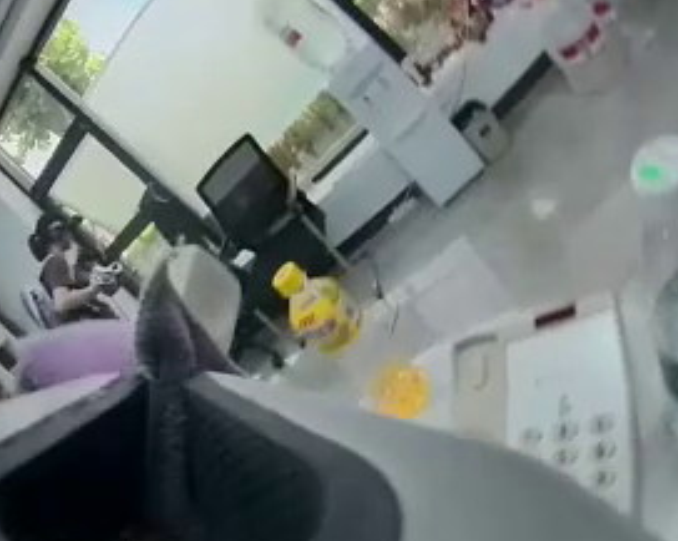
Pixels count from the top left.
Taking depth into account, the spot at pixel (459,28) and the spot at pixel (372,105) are 0.87 m apart.
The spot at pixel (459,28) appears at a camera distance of 2.04 m.
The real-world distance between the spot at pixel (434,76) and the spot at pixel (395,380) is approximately 2.08 m.
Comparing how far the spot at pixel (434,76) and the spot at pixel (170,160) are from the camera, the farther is the spot at pixel (170,160).
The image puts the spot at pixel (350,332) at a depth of 0.43 m.
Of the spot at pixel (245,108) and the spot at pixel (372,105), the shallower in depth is the spot at pixel (372,105).
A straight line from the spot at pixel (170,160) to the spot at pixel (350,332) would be 2.48 m long.
